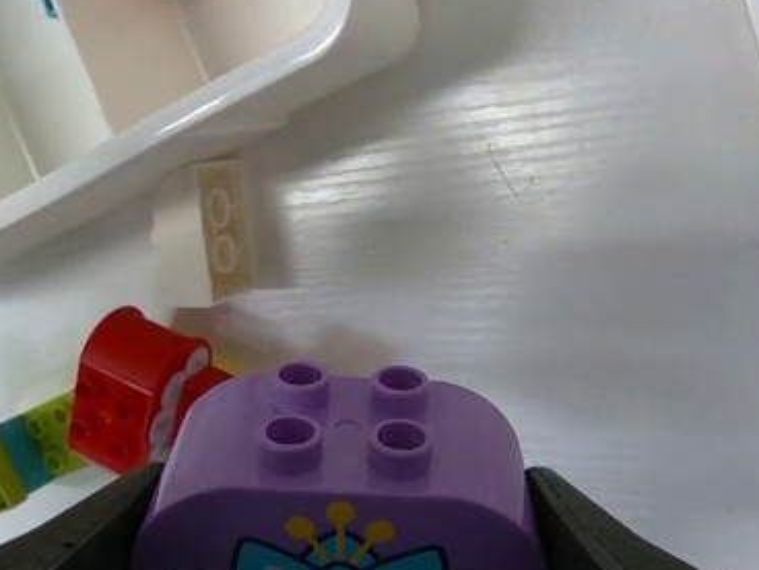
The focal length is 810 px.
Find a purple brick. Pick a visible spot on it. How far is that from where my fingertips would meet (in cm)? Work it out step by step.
Where the fingertips would meet: at (345, 484), depth ≈ 14.9 cm
Purple brick: at (339, 525), depth ≈ 11.3 cm
Ahead = object depth − fingertip depth = 11.3 − 14.9 = -3.6 cm
Right of the fingertips ≈ 0.1 cm
Down from the fingertips ≈ 0.1 cm
Distance = √(ahead² + right² + down²) = √((-3.6)² + 0.1² + 0.1²) = 3.6 cm
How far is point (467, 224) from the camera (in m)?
0.266
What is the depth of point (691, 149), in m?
0.235
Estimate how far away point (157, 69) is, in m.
0.254
